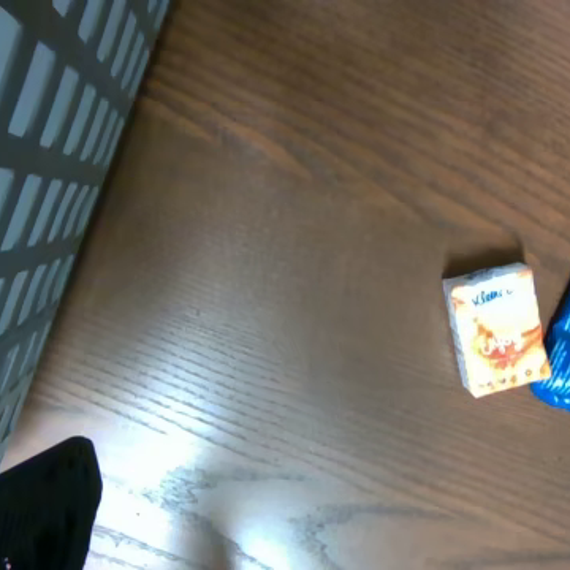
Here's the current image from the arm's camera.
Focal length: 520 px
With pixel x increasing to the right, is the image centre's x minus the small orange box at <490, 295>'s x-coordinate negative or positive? Negative.
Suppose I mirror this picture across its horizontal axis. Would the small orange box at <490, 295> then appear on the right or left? Right.
